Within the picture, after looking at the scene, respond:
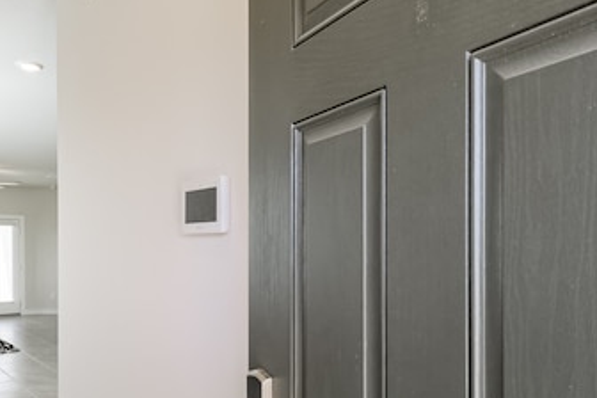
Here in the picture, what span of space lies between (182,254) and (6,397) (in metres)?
4.52

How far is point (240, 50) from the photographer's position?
1283 millimetres

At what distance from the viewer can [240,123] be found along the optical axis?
1.27 meters

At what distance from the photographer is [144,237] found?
166 cm

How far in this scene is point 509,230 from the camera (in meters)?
0.52

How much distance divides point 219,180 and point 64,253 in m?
1.35

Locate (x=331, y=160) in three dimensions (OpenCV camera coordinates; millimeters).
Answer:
(43, -50, 761)

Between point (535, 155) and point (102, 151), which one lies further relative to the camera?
point (102, 151)

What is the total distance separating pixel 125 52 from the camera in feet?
6.06

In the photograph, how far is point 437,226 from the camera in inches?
22.8

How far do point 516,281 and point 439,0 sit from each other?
30cm

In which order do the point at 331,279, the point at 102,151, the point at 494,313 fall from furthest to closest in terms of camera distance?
the point at 102,151 > the point at 331,279 > the point at 494,313

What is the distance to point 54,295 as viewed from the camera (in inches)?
444

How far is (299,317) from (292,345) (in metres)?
0.05

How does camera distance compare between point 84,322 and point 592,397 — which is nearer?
point 592,397

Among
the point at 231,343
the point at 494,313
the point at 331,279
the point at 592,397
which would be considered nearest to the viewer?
the point at 592,397

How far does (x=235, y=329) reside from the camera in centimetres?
124

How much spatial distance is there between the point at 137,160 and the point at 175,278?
0.46 metres

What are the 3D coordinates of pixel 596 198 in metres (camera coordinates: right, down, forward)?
(0.24, 0.00, 0.46)

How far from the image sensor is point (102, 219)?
1.97 meters

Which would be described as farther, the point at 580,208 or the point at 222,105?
the point at 222,105

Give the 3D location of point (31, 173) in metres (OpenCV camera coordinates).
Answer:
(-4.69, -0.44, 9.12)

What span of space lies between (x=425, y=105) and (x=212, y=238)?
841 millimetres
